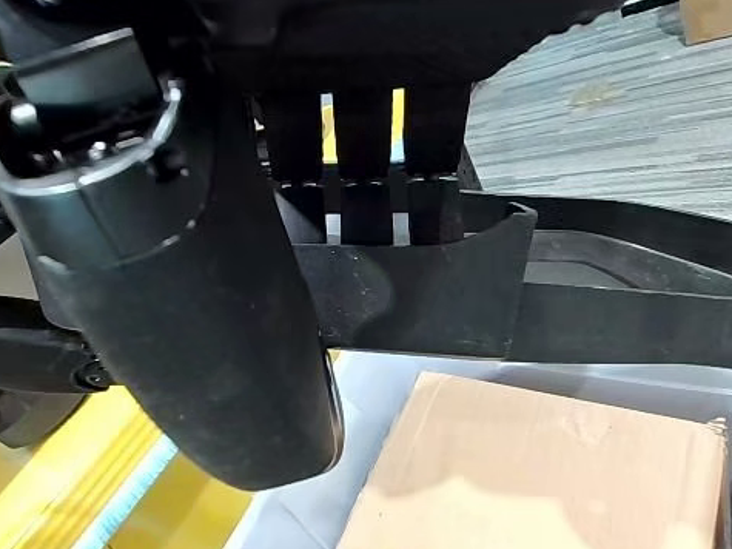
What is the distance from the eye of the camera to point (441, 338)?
96 mm

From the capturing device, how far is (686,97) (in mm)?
1479

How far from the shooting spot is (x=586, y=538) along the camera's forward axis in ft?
1.225

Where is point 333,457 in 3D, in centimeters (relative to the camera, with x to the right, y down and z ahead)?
(-0.7, 3.6, 9.3)

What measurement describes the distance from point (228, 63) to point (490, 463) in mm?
449

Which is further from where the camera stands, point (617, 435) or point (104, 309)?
point (617, 435)

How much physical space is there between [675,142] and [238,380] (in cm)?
158.6

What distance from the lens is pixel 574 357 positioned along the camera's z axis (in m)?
0.113

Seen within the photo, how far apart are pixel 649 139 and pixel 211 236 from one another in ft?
5.371

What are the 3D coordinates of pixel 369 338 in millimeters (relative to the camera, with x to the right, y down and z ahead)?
(0, 12, 92)

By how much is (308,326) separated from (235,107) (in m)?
0.035

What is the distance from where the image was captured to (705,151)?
1.279m

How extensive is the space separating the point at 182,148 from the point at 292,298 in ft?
0.093

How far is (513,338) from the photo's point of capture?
4.25 inches

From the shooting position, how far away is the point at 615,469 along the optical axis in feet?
1.312

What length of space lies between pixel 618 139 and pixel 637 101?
0.210 m

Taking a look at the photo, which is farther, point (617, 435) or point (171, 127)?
point (617, 435)

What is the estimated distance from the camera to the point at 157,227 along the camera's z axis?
0.164 ft

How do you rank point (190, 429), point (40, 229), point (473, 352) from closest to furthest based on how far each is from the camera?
point (40, 229) → point (190, 429) → point (473, 352)

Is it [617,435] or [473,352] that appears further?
[617,435]

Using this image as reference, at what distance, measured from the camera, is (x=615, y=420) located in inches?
16.73

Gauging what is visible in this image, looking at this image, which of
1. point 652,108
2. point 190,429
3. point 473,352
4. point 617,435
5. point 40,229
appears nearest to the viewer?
point 40,229

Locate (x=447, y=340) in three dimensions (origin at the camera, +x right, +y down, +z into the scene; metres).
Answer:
(0.016, 0.013, 0.097)
